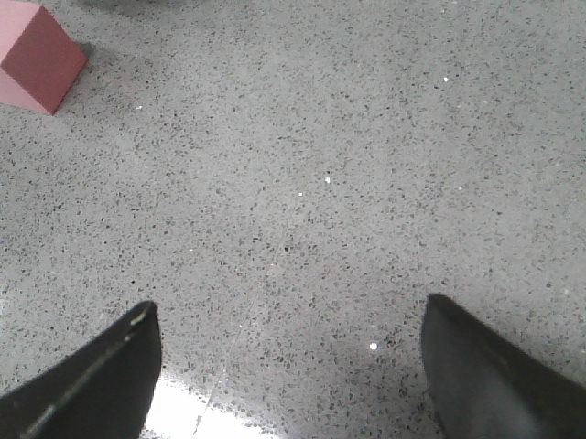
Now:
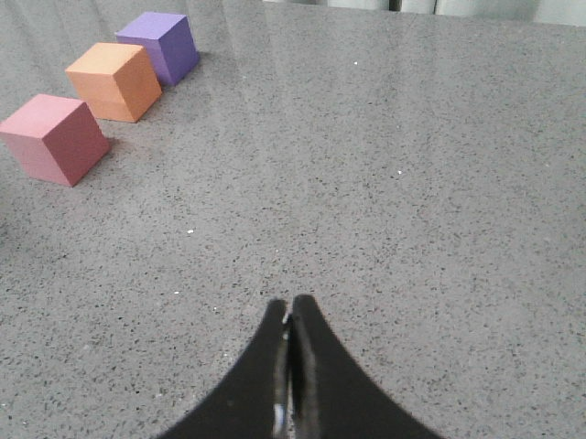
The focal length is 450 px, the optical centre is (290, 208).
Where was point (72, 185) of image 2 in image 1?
[52, 112]
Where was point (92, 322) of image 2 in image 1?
[103, 287]
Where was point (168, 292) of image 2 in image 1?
[182, 249]
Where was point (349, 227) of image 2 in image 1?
[384, 160]
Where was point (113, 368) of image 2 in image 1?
hidden
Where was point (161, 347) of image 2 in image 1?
[182, 315]
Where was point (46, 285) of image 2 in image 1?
[46, 243]
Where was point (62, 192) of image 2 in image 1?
[42, 122]
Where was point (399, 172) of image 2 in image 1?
[445, 80]
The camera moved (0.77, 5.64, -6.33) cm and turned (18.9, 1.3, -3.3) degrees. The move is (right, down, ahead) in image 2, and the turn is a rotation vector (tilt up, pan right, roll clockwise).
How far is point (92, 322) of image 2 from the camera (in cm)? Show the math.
Same point in image 1: (103, 287)
Lens distortion: small
Corrected for the turn = (103, 287) rotated by (-18.9, -1.3, 3.3) degrees = (58, 444)
Parallax in y = 444 - 322 = 122 px
Pixels from centre = 444 - 208 = 236 px
Depth = (focal length * move down - pixels from centre * move ahead) / parallax = (450 * 5.64 - 236 * (-6.33)) / 122 = (2538 - (-1493.88)) / 122 = 4031.88 / 122 = 33.0 cm
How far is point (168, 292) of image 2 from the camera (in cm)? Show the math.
Same point in image 1: (182, 249)
Lens distortion: small
Corrected for the turn = (182, 249) rotated by (-18.9, -1.3, 3.3) degrees = (154, 402)
Parallax in y = 402 - 292 = 110 px
Pixels from centre = 402 - 208 = 194 px
Depth = (focal length * move down - pixels from centre * move ahead) / parallax = (450 * 5.64 - 194 * (-6.33)) / 110 = (2538 - (-1228.02)) / 110 = 3766.02 / 110 = 34.2 cm
